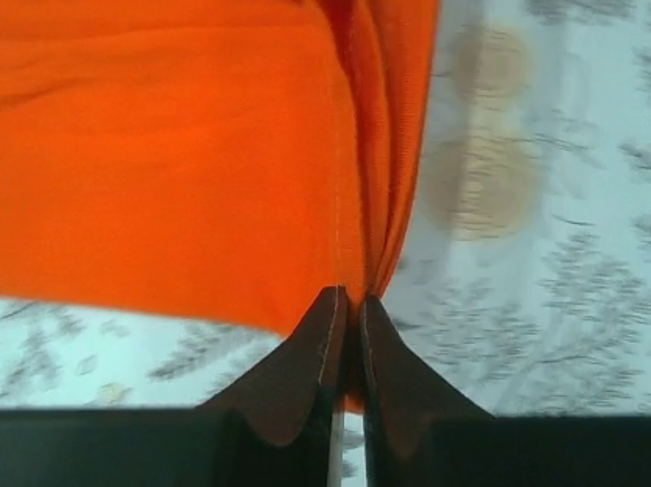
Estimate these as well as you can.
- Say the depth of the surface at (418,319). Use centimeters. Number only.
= 21.8
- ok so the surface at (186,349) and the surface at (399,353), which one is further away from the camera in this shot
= surface at (186,349)
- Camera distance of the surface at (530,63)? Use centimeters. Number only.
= 20.7
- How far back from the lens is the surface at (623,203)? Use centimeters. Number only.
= 20.4
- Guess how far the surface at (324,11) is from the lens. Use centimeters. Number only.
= 20.5
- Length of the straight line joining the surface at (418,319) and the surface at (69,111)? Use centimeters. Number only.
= 15.1
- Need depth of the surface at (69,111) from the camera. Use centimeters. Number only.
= 23.1
